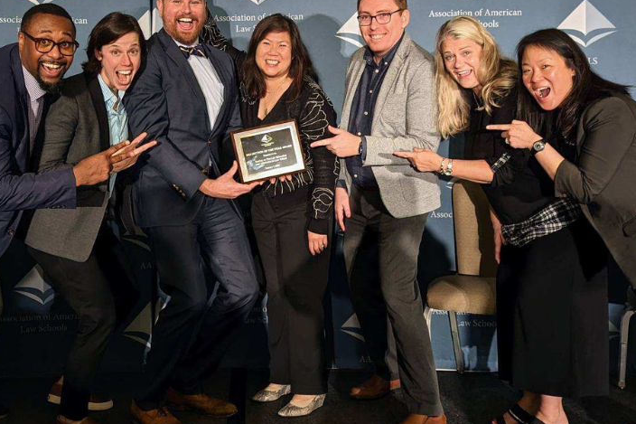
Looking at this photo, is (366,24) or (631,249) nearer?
(631,249)

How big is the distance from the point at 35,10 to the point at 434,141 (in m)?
1.68

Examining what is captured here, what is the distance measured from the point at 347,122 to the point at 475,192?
0.93 m

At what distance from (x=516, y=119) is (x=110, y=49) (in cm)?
168

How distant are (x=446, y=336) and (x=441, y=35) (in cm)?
177

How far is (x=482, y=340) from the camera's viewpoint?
157 inches

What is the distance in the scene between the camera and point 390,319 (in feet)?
10.0

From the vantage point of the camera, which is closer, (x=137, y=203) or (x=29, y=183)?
(x=29, y=183)

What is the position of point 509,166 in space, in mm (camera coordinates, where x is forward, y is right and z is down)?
(2912, 794, -188)

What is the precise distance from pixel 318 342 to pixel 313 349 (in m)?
0.04

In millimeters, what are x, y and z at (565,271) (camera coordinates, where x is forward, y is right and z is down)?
(2798, 981, 235)

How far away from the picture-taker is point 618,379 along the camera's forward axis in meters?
3.76

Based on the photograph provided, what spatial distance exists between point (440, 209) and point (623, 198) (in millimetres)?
1479

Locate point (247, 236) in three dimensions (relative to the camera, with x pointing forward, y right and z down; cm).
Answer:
(329, -33, 11)

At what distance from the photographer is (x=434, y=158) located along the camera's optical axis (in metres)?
2.91

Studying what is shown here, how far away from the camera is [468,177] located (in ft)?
9.59

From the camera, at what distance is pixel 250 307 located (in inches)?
126

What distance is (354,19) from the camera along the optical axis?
3.86m

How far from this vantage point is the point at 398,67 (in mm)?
3057

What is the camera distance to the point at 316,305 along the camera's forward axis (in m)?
3.19
